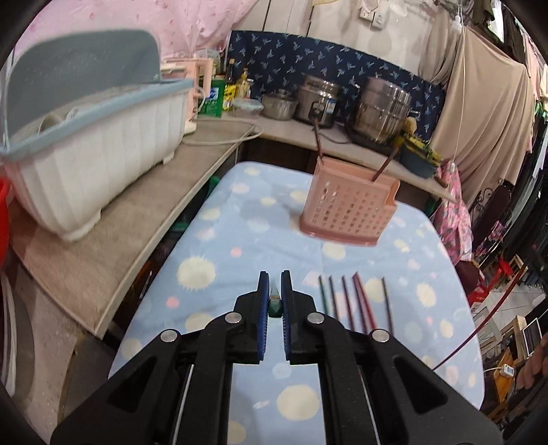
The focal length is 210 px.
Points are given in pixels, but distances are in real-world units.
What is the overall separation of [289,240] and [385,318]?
0.233 m

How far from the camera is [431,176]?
34.18 inches

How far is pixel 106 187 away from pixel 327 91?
1026mm

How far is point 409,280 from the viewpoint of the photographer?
0.369 meters

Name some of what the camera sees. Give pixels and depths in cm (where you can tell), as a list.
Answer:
- grey lid (91,68)
- wooden counter (137,218): 28.1 cm
- pink perforated utensil basket (346,216): 39.4 cm
- blue spotted tablecloth (240,260): 34.6 cm
- green chopstick (275,304)

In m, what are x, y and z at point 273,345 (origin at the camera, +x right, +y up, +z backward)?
(-0.002, -0.165, -0.247)

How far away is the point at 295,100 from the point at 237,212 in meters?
0.808

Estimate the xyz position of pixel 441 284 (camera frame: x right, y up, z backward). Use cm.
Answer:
(40.0, -14.9, -37.2)

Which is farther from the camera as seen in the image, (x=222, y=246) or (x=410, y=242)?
(x=410, y=242)

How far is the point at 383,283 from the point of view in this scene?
35.7 centimetres

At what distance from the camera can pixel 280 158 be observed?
0.934m

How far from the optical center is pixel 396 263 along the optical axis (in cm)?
40.2

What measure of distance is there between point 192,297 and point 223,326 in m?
0.242

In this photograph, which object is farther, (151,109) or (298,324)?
(151,109)

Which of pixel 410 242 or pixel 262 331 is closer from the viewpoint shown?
pixel 262 331

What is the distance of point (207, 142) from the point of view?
0.527 meters

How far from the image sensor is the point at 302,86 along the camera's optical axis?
3.011ft

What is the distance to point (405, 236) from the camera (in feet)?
1.600
